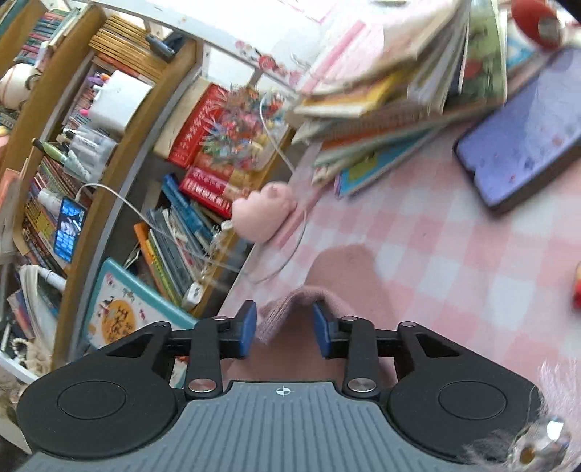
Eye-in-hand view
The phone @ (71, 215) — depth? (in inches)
16.7 inches

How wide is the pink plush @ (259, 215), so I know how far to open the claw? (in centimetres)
7.3 centimetres

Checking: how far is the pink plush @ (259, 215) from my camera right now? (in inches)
16.1 inches

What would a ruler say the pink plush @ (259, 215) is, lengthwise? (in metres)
0.108 metres

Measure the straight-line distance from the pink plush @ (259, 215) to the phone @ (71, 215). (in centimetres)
39.2 centimetres

